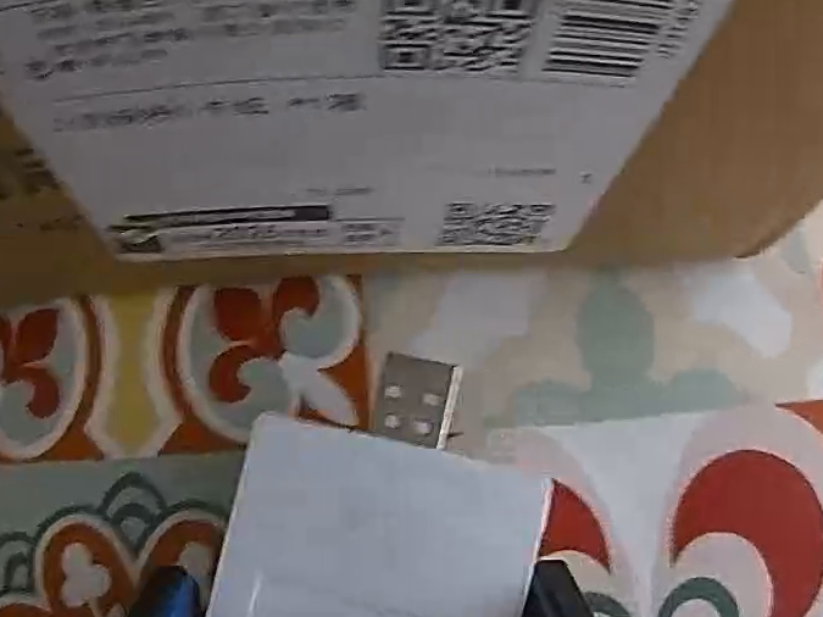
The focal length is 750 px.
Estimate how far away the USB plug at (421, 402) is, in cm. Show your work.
True span ≈ 1.3 cm
Edge pixels: (375, 392), (453, 409)
Span in pixels = sqrt((453 - 375)^2 + (409 - 392)^2) = 80 px
Depth = focal length * true span / span in pixels = 750 * 1.3 / 80 = 12.2 cm
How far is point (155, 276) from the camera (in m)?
0.120
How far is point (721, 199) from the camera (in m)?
0.095
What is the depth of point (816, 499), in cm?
10.8
